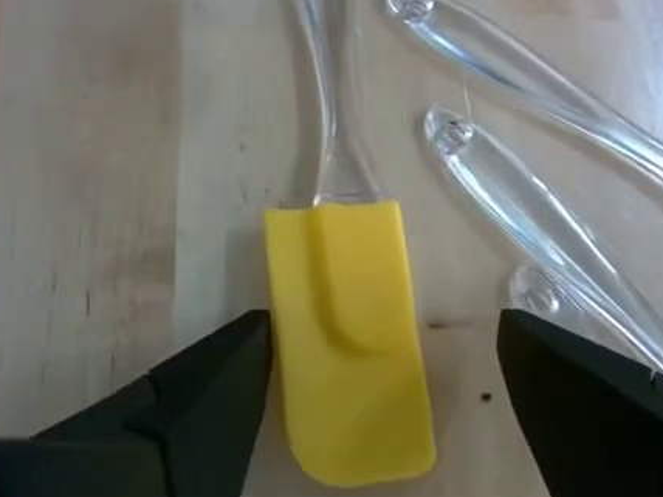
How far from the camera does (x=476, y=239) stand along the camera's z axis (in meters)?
0.112

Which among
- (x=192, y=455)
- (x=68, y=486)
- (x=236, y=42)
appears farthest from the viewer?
(x=236, y=42)

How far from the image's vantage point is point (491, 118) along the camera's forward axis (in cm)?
12.1

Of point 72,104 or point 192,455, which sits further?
point 72,104

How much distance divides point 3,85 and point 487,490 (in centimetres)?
12.7

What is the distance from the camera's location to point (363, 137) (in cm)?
11.4

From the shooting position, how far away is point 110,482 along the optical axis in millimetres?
48

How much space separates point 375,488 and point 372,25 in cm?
10.4

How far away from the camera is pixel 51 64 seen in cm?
10.8

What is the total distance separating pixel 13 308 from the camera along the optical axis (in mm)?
94

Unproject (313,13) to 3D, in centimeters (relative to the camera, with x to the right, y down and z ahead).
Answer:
(-0.4, -5.7, 12.2)

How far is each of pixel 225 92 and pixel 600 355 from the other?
0.091 meters

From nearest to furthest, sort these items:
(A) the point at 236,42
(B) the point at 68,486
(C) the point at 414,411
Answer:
(B) the point at 68,486 < (C) the point at 414,411 < (A) the point at 236,42

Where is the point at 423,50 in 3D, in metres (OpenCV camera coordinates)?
(0.023, -0.049, 0.124)

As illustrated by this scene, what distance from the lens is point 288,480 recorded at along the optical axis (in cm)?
9.3

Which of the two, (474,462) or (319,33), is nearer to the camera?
(474,462)

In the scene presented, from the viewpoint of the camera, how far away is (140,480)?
53 millimetres

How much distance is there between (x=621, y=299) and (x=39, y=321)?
0.122 meters

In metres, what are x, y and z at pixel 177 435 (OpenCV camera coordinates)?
(-0.019, 0.023, 0.062)

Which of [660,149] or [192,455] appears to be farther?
[660,149]

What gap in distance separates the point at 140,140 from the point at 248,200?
0.085 ft

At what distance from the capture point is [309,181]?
0.359ft

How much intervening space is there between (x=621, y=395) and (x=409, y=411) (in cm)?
3.8
